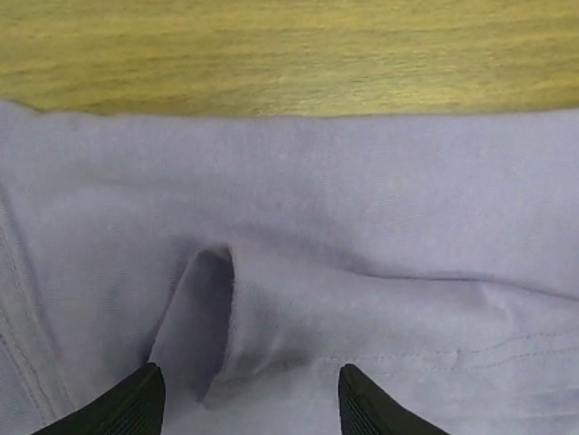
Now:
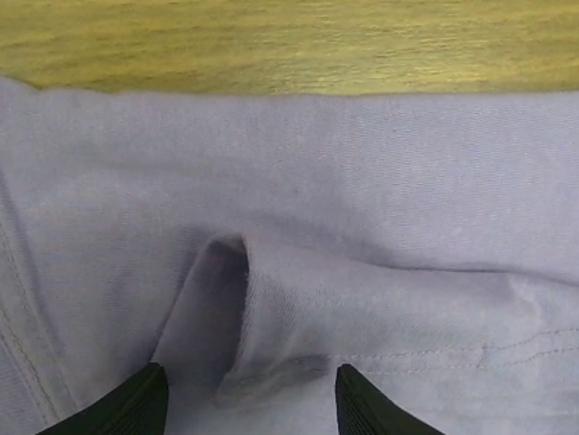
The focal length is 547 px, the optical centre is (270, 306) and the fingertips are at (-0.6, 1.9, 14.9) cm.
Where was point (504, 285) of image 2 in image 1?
[477, 292]
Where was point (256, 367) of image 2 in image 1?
[242, 370]
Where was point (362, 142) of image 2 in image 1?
[340, 160]
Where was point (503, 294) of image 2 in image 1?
[475, 301]
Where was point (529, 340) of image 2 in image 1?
[502, 345]
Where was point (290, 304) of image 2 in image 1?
[273, 310]
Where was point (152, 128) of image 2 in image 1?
[145, 148]
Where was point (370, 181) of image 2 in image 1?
[349, 196]
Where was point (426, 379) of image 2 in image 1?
[404, 381]
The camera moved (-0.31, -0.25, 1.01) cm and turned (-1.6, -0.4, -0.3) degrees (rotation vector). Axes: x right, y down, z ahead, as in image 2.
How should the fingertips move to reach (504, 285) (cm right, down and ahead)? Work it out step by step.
Match in image 1: (477, 292)
Lens distortion: small
Corrected for the turn = (477, 292) rotated by (1.6, 0.4, 0.3) degrees = (482, 278)
Parallax in x = 482 − 504 = -22 px
Pixels from centre = 482 − 270 = 212 px
Depth = (focal length × move right − pixels from centre × move ahead) ÷ parallax = (547 × (-0.31) − 212 × 1.01) ÷ (-22) = (-169.57 − 214.12) ÷ (-22) = -383.69 ÷ (-22) = 17.4 cm
Right of the camera = (x − centre x) × depth ÷ focal length = (504 − 270) × 17.4 ÷ 547 = 7.4 cm
Down from the camera = (y − centre y) × depth ÷ focal length = (285 − 306) × 17.4 ÷ 547 = -0.7 cm
Offset = (right, down, depth) − fingertips = (7.4, -0.7, 17.4) − (-0.6, 1.9, 14.9) = (8.0, -2.6, 2.5) cm
Between the fingers? no
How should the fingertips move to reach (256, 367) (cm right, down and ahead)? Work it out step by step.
Match in image 1: (242, 370)
Lens distortion: small
Corrected for the turn = (242, 370) rotated by (1.6, 0.4, 0.3) degrees = (246, 354)
Parallax in y = 354 − 367 = -13 px
Pixels from centre = 354 − 306 = 48 px
Depth = (focal length × move down − pixels from centre × move ahead) ÷ parallax = (547 × (-0.25) − 48 × 1.01) ÷ (-13) = (-136.75 − 48.48) ÷ (-13) = -185.23 ÷ (-13) = 14.2 cm
Right of the camera = (x − centre x) × depth ÷ focal length = (256 − 270) × 14.2 ÷ 547 = -0.4 cm
Down from the camera = (y − centre y) × depth ÷ focal length = (367 − 306) × 14.2 ÷ 547 = 1.6 cm
Offset = (right, down, depth) − fingertips = (-0.4, 1.6, 14.2) − (-0.6, 1.9, 14.9) = (0.2, -0.3, -0.7) cm
Between the fingers? yes
